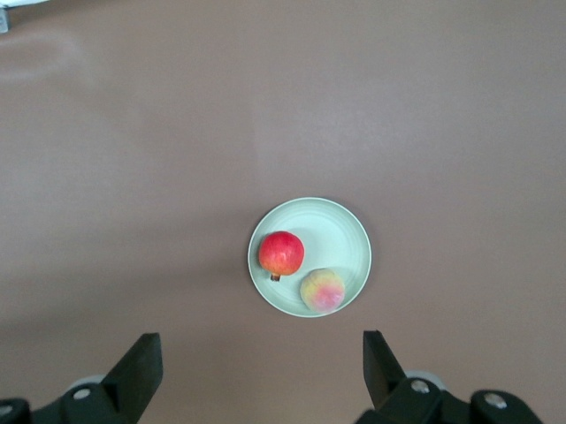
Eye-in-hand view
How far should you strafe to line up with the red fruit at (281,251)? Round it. right by 1 cm
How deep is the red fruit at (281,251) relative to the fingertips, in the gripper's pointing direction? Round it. ~40 cm
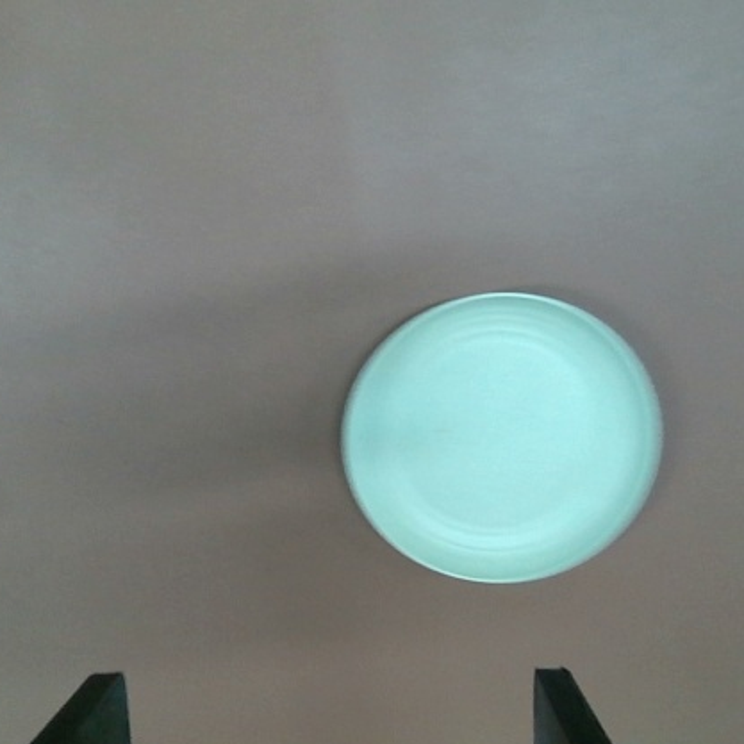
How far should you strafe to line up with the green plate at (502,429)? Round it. right by 11 cm
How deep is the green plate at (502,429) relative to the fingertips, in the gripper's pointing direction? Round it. ~35 cm
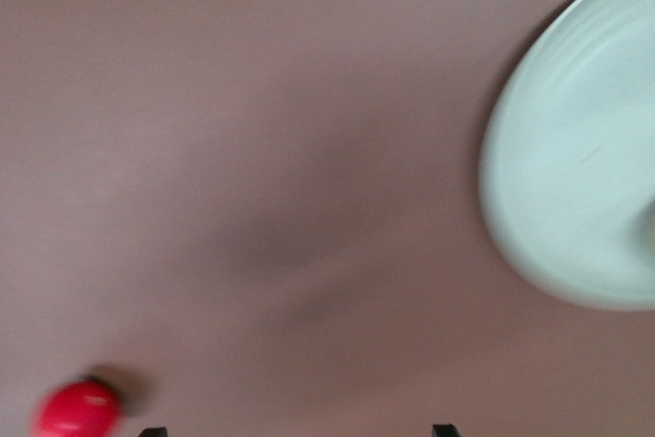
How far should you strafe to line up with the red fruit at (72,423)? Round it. left by 23 cm
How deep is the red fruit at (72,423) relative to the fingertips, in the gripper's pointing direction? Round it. ~25 cm
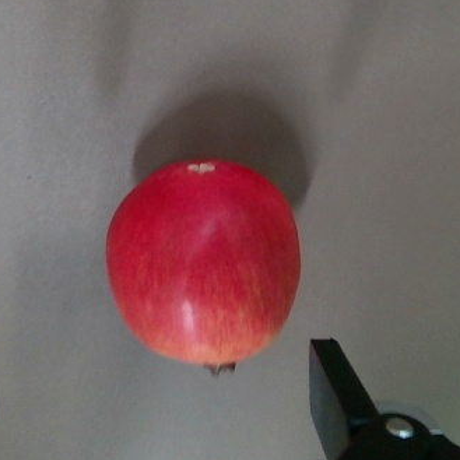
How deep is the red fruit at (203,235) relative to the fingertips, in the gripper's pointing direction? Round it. ~2 cm
